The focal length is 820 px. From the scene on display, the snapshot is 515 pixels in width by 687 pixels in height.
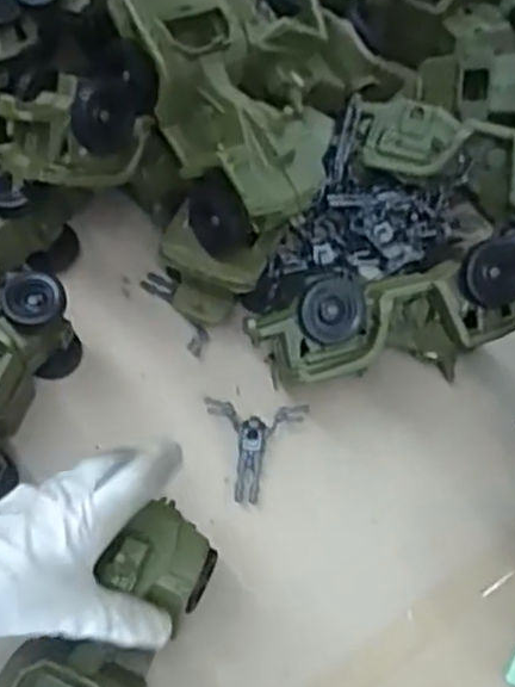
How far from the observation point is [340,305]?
560 millimetres

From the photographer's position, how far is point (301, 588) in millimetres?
547

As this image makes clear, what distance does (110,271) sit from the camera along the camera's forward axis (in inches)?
26.41

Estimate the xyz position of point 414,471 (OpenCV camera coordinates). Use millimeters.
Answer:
(110, 93, 590)

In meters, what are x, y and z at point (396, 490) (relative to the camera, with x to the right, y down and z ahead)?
(0.097, 0.106, 0.583)

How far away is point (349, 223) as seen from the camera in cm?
67.9

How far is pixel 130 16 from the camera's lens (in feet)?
1.86

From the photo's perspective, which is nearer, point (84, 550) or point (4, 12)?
point (84, 550)

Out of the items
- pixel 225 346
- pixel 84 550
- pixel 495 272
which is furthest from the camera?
pixel 225 346

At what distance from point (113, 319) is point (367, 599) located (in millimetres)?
288

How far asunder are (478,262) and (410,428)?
0.12 m

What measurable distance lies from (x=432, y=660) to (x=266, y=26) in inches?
17.30

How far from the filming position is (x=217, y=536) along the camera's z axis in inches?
21.94

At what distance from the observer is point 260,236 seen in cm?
60.0

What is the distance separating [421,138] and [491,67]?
0.242 feet

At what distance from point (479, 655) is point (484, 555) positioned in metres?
0.07

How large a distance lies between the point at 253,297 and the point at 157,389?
9.8 cm

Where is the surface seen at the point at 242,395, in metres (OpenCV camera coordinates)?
(-0.012, 0.040, 0.609)

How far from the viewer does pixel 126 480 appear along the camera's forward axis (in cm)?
46.2

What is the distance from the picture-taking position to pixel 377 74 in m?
0.69

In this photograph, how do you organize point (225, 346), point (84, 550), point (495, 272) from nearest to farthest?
point (84, 550) < point (495, 272) < point (225, 346)

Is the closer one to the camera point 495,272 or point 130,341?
point 495,272

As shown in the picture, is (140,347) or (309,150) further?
(140,347)
